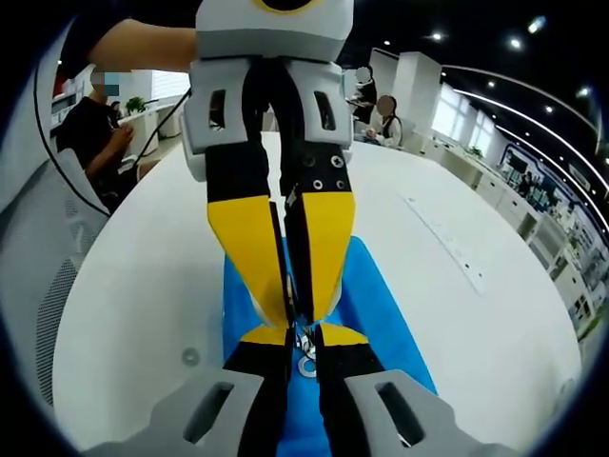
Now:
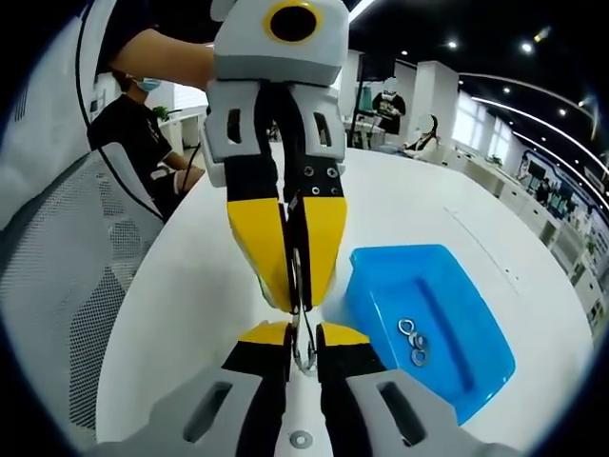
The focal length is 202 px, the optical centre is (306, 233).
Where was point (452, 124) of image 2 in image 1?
[432, 114]
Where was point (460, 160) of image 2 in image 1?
[437, 149]
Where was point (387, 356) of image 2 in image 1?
hidden
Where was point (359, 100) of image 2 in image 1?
hidden
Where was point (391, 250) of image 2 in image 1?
hidden
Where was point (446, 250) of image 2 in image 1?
[362, 247]
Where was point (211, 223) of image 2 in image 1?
[143, 218]
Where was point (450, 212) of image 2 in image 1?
[405, 201]
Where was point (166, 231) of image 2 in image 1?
[109, 228]
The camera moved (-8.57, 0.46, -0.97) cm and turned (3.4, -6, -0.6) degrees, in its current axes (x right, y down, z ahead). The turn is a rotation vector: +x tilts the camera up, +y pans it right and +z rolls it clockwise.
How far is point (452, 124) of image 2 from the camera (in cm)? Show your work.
Match in image 1: (432, 114)
Lens distortion: too large to triangulate
Estimated depth ≈ 305.4 cm
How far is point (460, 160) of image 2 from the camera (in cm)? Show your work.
Match in image 1: (437, 149)
Lens distortion: too large to triangulate
Estimated depth ≈ 230.6 cm
